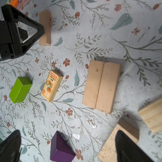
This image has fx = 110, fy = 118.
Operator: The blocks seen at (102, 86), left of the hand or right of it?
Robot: From the hand's current position, the blocks seen at (102, 86) is to the right.
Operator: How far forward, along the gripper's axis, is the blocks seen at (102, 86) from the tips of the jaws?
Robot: The blocks seen at (102, 86) lies ahead of the gripper tips, along the gripper axis, by 9.0 cm.
